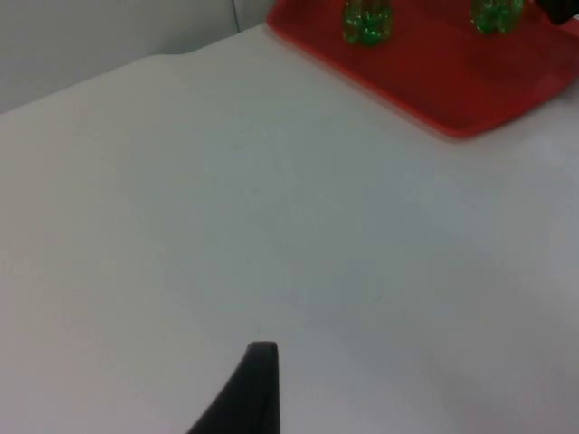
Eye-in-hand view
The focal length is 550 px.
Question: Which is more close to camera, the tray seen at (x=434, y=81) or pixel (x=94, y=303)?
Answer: pixel (x=94, y=303)

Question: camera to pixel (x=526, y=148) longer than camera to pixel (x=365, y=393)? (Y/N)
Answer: Y

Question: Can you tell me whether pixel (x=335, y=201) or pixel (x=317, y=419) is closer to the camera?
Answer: pixel (x=317, y=419)

